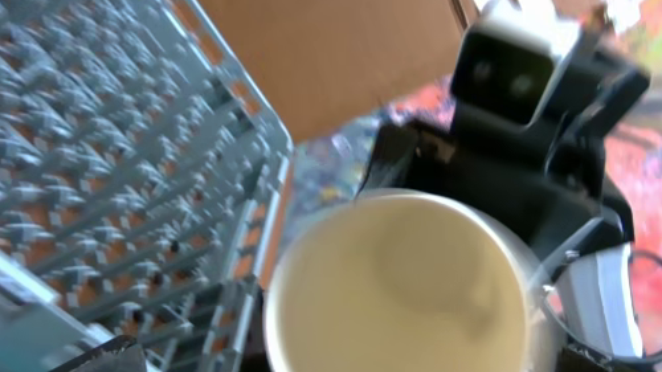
Along the viewing direction, how far away is point (334, 175), in inches?
37.7 inches

Tell me the distance from the viewpoint to point (511, 106). I need it in inches.
7.5 inches

Point (507, 113) and point (648, 179): how much farther off is the second one, in inches?
29.1 inches

depth of point (113, 109)
I need it in inches.
19.9 inches

How far would I have to move to get from point (632, 156) to point (511, 106) in a straight line, in inches?
36.2 inches

what is distance of point (632, 156) to the camera
I need it in inches.
35.7 inches

Tell me the distance from the viewpoint to point (573, 290). I need it in inches.
14.0 inches

